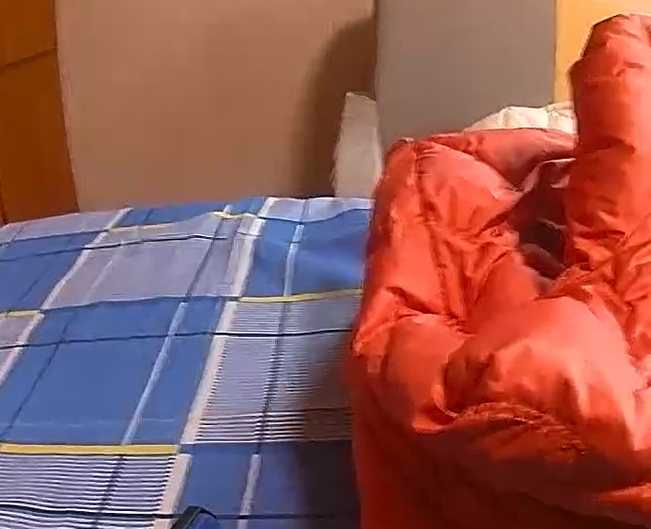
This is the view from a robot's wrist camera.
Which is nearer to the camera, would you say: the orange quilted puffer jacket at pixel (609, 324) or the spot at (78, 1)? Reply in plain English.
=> The orange quilted puffer jacket at pixel (609, 324), it seems.
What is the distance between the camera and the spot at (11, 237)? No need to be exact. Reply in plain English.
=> The spot at (11, 237) sits about 581 millimeters away.
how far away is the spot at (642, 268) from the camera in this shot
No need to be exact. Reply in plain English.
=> Maybe 206 millimeters.
